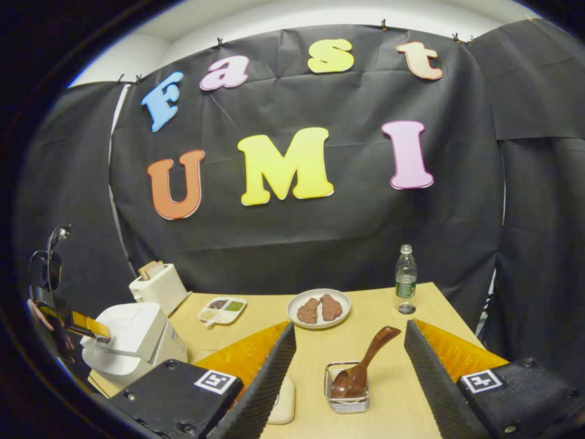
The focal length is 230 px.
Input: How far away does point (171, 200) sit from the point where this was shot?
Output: approximately 88.9 cm
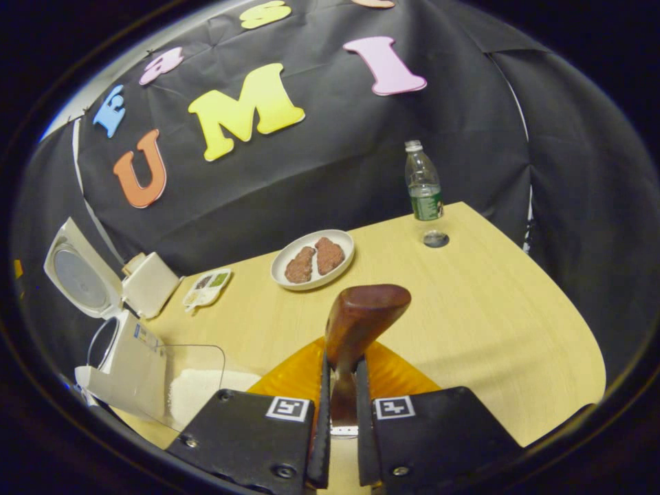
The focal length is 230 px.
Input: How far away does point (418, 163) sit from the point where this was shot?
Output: approximately 32.9 cm
